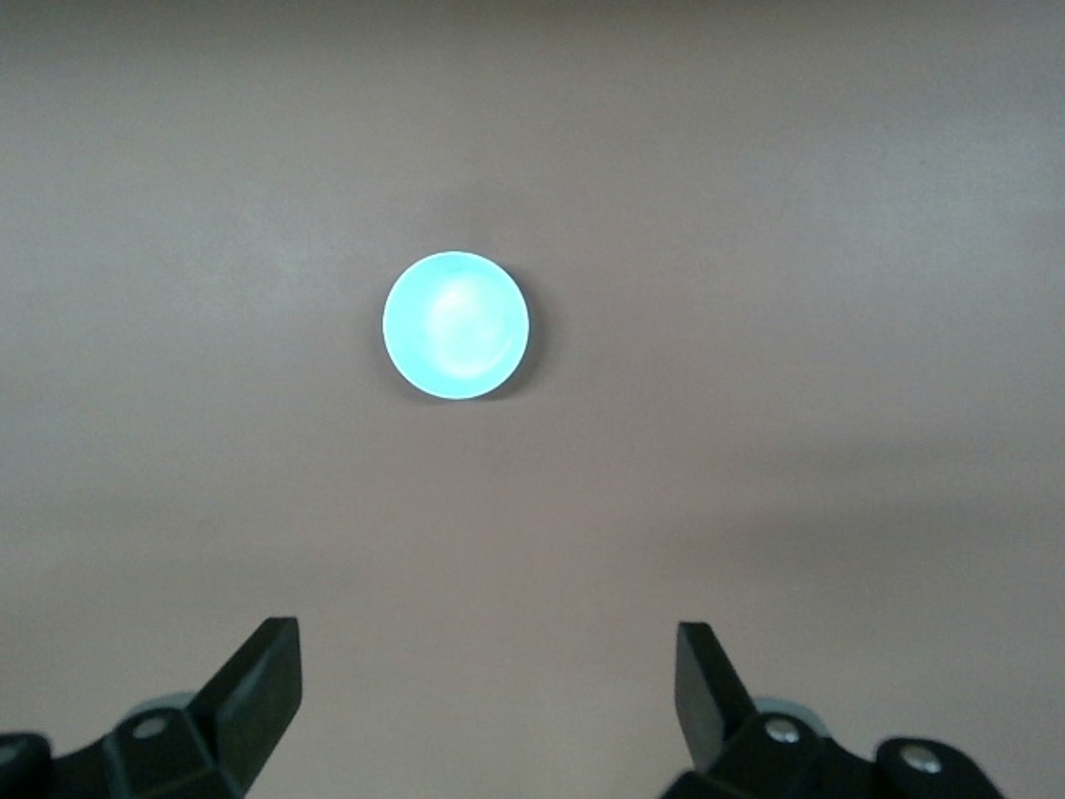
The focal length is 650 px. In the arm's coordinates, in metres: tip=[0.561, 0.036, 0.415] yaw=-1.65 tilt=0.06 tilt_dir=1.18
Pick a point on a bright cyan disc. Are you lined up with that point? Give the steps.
Bright cyan disc: at (456, 323)
Going straight down, the gripper lands at: (545, 422)
Error right in the image: about -0.076 m
Error up in the image: about 0.089 m
Image right, in the arm's axes = (cos(yaw), sin(yaw)) = (cos(-1.65), sin(-1.65)) = (-0.079, -0.997)
Image up, in the arm's axes = (-sin(yaw), cos(yaw)) = (0.997, -0.079)
Move = error right * image right + error up * image up = -0.076 * (-0.079, -0.997) + 0.089 * (0.997, -0.079) = (0.095, 0.069) m
New position = tip + move = (0.561, 0.036) + (0.095, 0.069) = (0.656, 0.105) m
Distance to move = sqrt(0.095^2 + 0.069^2) = 0.117 m
Lined up (within 0.02 m)? 0.117 >= 0.02, so no
